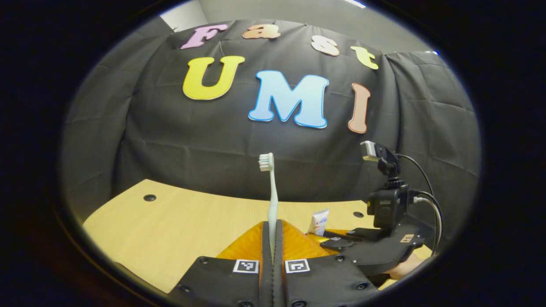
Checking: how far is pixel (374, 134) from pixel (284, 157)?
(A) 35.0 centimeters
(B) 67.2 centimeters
(B) 67.2 centimeters
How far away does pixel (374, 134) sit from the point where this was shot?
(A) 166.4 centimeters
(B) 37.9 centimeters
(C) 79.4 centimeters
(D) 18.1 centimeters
(C) 79.4 centimeters
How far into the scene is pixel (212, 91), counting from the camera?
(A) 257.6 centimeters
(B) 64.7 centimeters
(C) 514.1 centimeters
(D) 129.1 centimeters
(B) 64.7 centimeters
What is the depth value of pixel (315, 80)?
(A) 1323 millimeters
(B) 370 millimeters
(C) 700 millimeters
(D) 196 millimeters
(C) 700 millimeters
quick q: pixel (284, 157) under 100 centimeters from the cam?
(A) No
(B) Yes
(B) Yes
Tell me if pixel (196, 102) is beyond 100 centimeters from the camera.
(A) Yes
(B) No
(B) No
